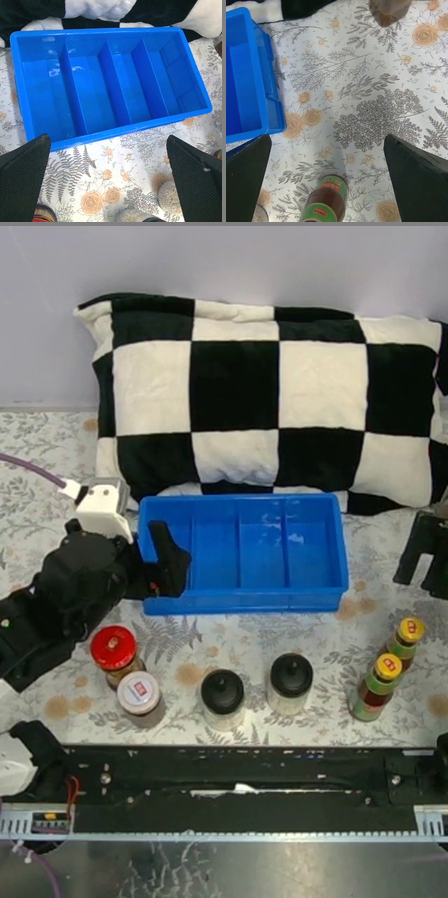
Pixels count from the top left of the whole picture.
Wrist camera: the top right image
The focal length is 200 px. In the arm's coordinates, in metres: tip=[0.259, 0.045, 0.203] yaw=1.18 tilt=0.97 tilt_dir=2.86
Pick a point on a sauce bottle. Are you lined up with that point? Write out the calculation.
Sauce bottle: pixel (326, 203)
Spot straight below the gripper: (346, 133)
Gap right in the image ≈ -0.015 m
Gap up in the image ≈ -0.074 m
Image right, in the arm's axes = (cos(yaw), sin(yaw)) = (cos(1.18), sin(1.18)) = (0.381, 0.925)
Image up, in the arm's axes = (-sin(yaw), cos(yaw)) = (-0.925, 0.381)
Move = gap right · image right + gap up · image up = -0.015 · (0.381, 0.925) + (-0.074) · (-0.925, 0.381) = (0.063, -0.042) m
Target = tip + move = (0.259, 0.045) + (0.063, -0.042) = (0.322, 0.003) m
Distance to move = √(0.063² + (-0.042)²) = 0.076 m
Lined up (within 0.02 m)? 0.076 ≥ 0.02, so no
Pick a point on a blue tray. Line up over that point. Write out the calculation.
Blue tray: pixel (273, 106)
Spot straight below the gripper: (346, 133)
Gap right in the image ≈ -0.116 m
Gap up in the image ≈ 0.045 m
Image right, in the arm's axes = (cos(yaw), sin(yaw)) = (cos(1.18), sin(1.18)) = (0.381, 0.925)
Image up, in the arm's axes = (-sin(yaw), cos(yaw)) = (-0.925, 0.381)
Move = gap right · image right + gap up · image up = -0.116 · (0.381, 0.925) + 0.045 · (-0.925, 0.381) = (-0.086, -0.090) m
Target = tip + move = (0.259, 0.045) + (-0.086, -0.090) = (0.173, -0.045) m
Distance to move = √((-0.086)² + (-0.090)²) = 0.124 m
Lined up before the move (within 0.02 m)? 0.124 ≥ 0.02, so no
